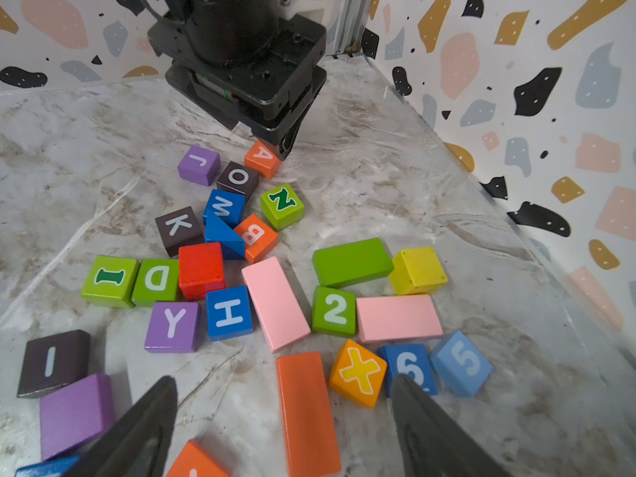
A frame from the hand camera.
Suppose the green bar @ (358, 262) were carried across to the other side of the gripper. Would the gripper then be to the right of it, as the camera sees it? Yes
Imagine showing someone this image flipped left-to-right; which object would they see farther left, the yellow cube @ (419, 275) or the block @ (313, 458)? The yellow cube
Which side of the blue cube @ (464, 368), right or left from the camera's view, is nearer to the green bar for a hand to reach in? Left
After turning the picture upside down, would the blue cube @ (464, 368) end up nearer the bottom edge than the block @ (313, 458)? Yes
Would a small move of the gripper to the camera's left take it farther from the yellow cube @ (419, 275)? Yes
